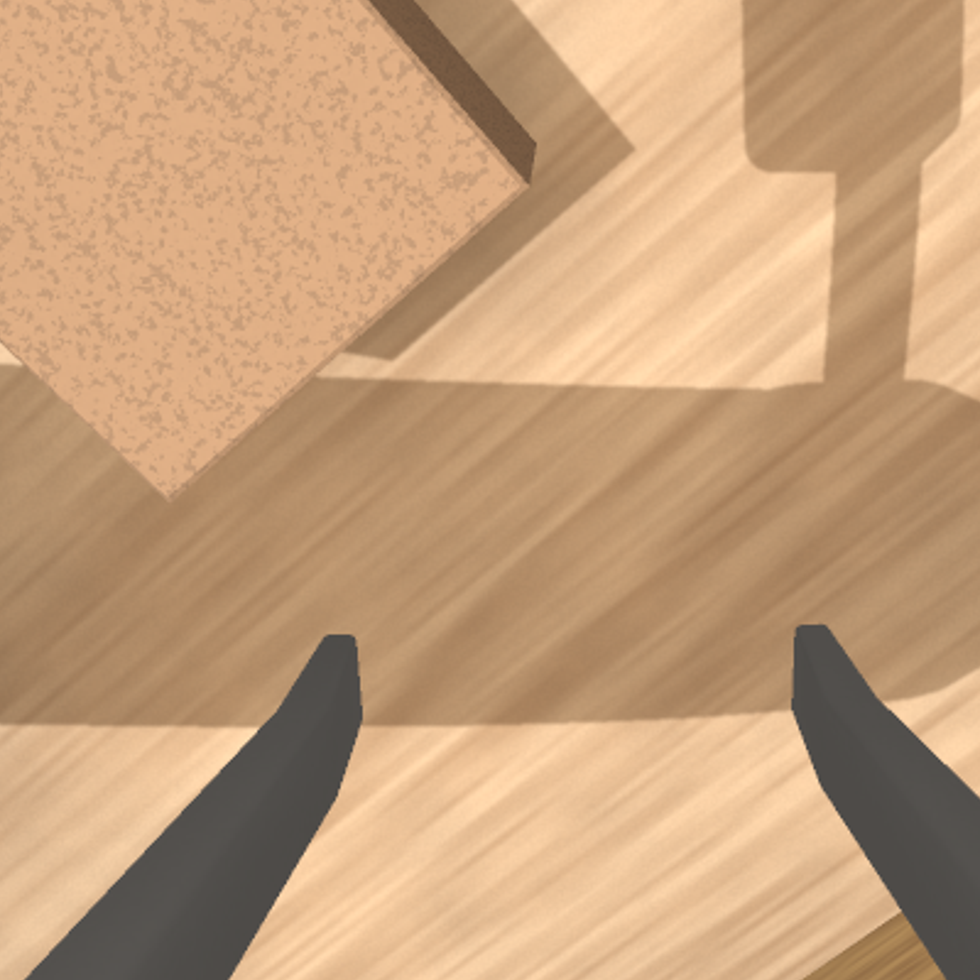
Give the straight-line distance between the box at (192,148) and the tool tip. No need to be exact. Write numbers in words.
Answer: Nine centimetres
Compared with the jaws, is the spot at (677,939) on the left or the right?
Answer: Right
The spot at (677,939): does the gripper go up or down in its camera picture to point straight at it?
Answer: Down
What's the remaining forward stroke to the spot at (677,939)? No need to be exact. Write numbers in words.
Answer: Eight centimetres
